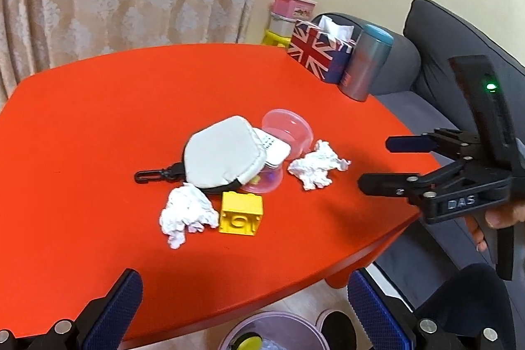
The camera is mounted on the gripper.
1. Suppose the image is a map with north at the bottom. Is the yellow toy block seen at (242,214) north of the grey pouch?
yes
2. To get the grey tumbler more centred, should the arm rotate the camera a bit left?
no
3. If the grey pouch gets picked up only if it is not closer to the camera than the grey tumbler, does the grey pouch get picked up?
no
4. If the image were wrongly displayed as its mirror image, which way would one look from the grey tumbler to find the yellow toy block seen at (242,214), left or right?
right
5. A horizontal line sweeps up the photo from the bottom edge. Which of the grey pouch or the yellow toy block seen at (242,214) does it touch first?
the yellow toy block
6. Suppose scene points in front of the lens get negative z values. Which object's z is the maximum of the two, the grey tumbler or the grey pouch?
the grey pouch
